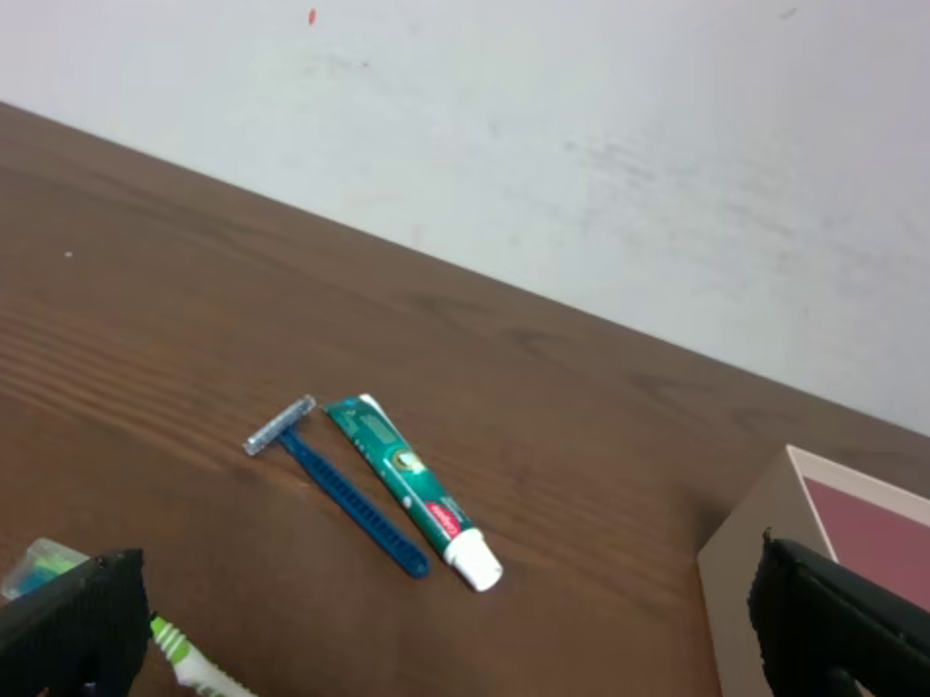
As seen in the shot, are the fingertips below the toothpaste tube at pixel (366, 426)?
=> Yes.
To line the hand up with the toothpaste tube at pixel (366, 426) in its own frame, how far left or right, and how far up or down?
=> Left 0.042m; down 0.124m.
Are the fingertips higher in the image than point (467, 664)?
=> Yes.
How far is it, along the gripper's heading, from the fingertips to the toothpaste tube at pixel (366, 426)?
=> 0.235m.
